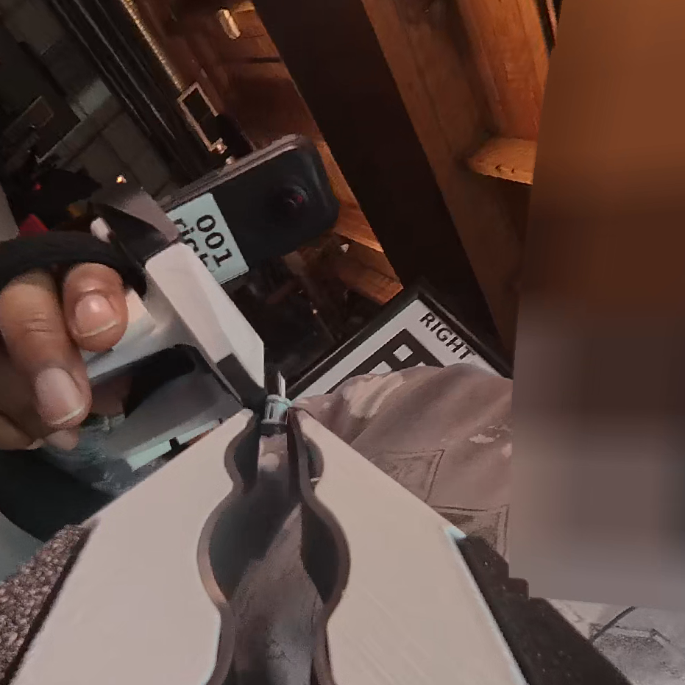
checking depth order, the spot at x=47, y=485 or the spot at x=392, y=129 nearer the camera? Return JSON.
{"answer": "spot at x=47, y=485"}
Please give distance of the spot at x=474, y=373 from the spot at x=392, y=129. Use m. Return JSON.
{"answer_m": 4.287}
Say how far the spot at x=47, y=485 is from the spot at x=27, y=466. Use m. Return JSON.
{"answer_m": 0.016}
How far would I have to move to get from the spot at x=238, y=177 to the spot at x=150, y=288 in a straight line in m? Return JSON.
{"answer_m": 0.102}
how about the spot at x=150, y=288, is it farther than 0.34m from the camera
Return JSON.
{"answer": false}
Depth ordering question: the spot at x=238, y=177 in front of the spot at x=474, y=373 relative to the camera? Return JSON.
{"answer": true}
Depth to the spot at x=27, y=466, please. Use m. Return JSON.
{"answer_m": 0.331}
